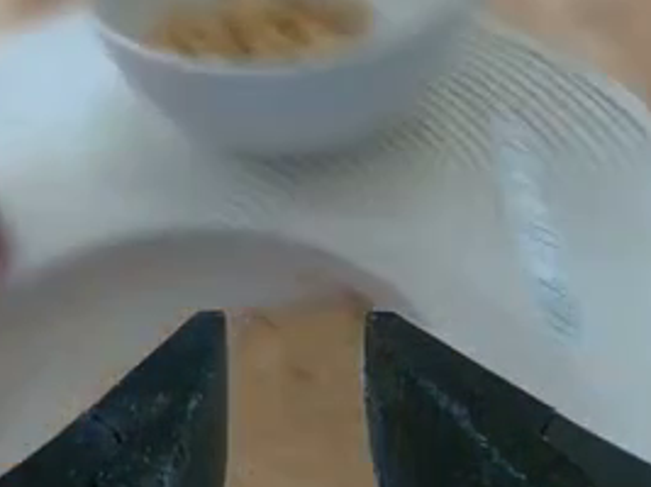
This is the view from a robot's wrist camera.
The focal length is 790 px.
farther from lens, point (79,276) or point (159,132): point (159,132)
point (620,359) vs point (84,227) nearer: point (620,359)
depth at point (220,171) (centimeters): 31
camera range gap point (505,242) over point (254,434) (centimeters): 5
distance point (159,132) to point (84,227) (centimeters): 6
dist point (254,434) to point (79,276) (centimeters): 10
